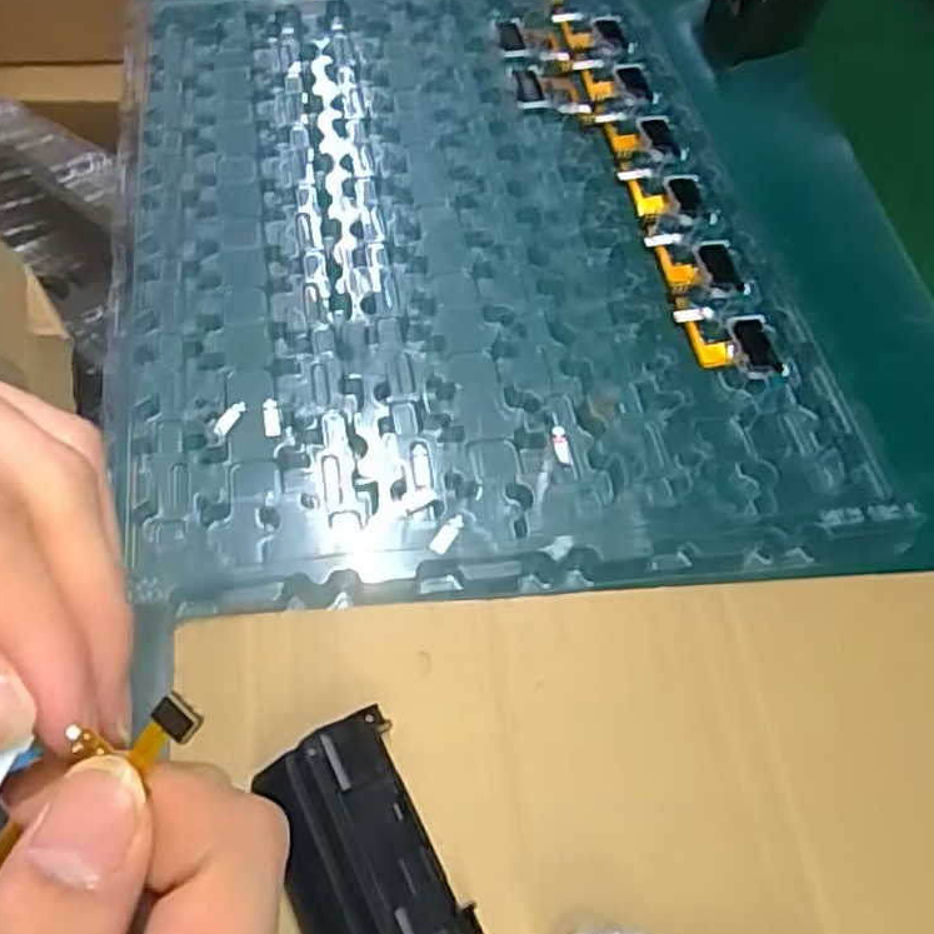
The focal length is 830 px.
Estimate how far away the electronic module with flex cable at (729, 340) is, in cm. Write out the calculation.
Endpoints: (673, 322), (776, 340)
True span ~ 4.5 cm
Apparent span = sqrt((776 - 673)**2 + (340 - 322)**2) = 105 px
Depth = focal length * true span / apparent span = 830 * 4.5 / 105 = 35.6 cm
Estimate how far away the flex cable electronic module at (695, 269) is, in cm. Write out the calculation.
Endpoints: (645, 238), (745, 288)
True span ~ 5.2 cm
Apparent span = sqrt((745 - 645)**2 + (288 - 238)**2) = 112 px
Depth = focal length * true span / apparent span = 830 * 5.2 / 112 = 38.5 cm
